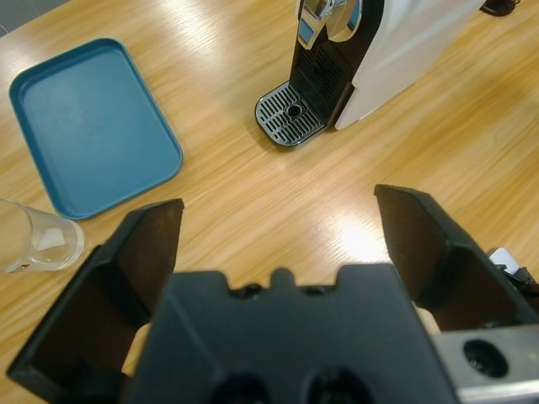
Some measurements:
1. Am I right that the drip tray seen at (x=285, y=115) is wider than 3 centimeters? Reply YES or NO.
YES.
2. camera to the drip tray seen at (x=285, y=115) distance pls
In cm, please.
The camera is 34.5 centimeters from the drip tray seen at (x=285, y=115).
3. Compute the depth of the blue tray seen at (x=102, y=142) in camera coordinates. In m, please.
The camera is 0.335 meters from the blue tray seen at (x=102, y=142).
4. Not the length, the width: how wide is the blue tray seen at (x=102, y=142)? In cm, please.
My estimate is 17.1 centimeters.
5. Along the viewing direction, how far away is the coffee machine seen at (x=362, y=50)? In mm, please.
220 millimeters, roughly.
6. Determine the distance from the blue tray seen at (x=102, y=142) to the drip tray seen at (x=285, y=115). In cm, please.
It comes to 25.0 centimeters.
